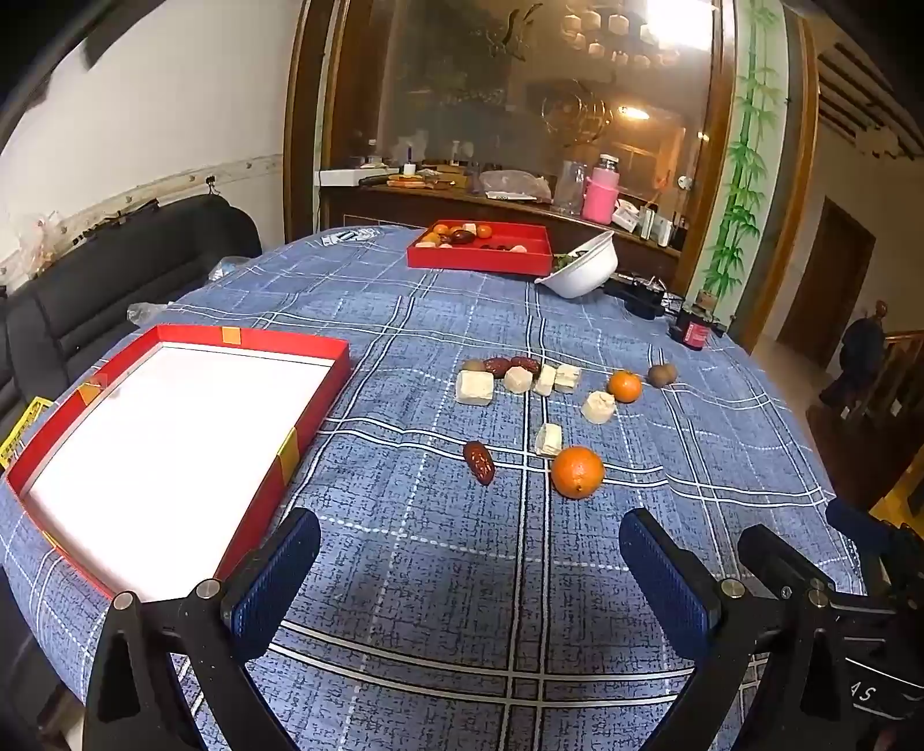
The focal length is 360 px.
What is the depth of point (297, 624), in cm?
13.9
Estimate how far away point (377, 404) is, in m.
0.273
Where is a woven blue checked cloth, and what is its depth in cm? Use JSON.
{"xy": [460, 614], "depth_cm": 15.9}
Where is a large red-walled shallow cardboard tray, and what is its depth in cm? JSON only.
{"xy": [232, 415], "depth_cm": 23.7}
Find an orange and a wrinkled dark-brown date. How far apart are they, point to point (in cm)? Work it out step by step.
Orange: at (576, 468), depth ≈ 21.3 cm
Wrinkled dark-brown date: at (476, 454), depth ≈ 23.4 cm
Gap across the image ≈ 6.2 cm
Depth gap = 23.4 - 21.3 = 2.1 cm
Straight-line distance = √(gap across the image² + depth gap²) = √(6.2² + 2.1²) = 6.5 cm
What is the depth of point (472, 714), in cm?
11.7
